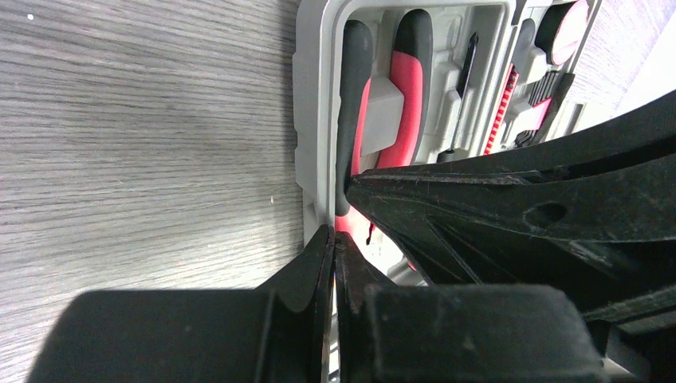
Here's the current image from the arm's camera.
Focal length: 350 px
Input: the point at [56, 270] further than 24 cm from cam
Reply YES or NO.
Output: NO
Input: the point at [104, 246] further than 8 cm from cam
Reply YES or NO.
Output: YES
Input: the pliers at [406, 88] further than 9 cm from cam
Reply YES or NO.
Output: YES
